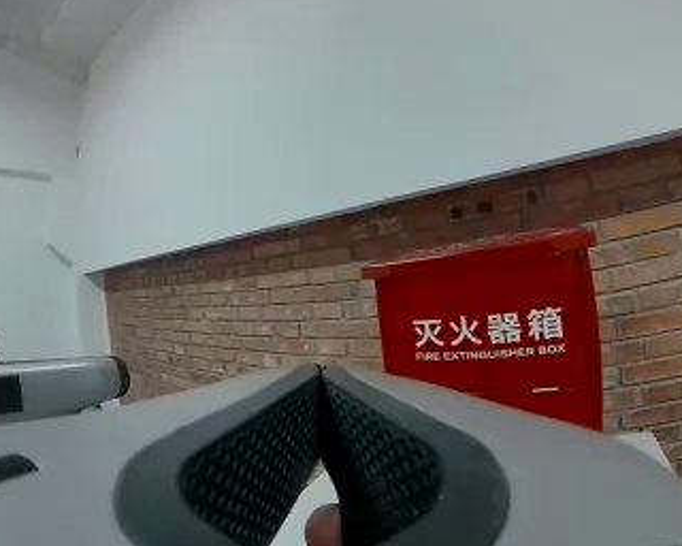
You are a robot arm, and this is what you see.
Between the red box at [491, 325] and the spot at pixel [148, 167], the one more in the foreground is the red box at [491, 325].
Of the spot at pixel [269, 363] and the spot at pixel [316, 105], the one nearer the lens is the spot at pixel [316, 105].
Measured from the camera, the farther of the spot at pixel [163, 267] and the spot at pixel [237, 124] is the spot at pixel [163, 267].
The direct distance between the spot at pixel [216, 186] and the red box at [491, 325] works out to 1014 mm.
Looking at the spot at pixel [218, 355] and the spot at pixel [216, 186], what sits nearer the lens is the spot at pixel [216, 186].
